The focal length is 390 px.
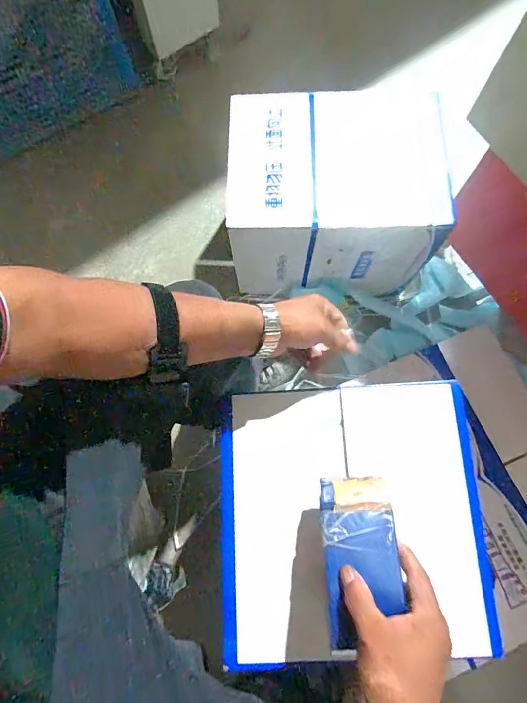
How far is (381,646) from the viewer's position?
1.027ft

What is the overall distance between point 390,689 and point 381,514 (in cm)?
13.4

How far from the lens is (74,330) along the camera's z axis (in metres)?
0.336

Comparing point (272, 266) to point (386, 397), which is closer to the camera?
point (386, 397)

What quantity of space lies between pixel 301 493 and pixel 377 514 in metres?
0.109

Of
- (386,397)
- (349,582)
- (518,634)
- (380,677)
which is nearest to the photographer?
(380,677)

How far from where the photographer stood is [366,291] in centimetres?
94.0

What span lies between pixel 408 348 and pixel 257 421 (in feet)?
1.906

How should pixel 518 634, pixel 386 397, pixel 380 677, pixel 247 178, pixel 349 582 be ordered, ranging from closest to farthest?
pixel 380 677 < pixel 349 582 < pixel 386 397 < pixel 247 178 < pixel 518 634

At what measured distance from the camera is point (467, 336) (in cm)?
94.2

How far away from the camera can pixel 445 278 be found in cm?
99.7

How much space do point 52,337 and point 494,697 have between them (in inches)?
41.52

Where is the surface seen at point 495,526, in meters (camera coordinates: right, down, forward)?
(0.524, 0.396, 0.881)

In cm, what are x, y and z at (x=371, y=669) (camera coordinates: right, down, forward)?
(8.4, 24.8, 30.4)

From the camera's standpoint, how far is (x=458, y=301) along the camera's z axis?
0.985 m

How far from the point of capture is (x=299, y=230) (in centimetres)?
70.7

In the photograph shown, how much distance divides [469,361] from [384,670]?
30.67 inches

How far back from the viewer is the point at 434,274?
3.267 ft

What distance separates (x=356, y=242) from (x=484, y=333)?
0.427m

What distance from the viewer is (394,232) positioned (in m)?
0.725

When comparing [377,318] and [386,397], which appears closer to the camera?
[386,397]

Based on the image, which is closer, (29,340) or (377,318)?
(29,340)

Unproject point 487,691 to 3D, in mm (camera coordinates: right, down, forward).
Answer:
(459, 697, 798)
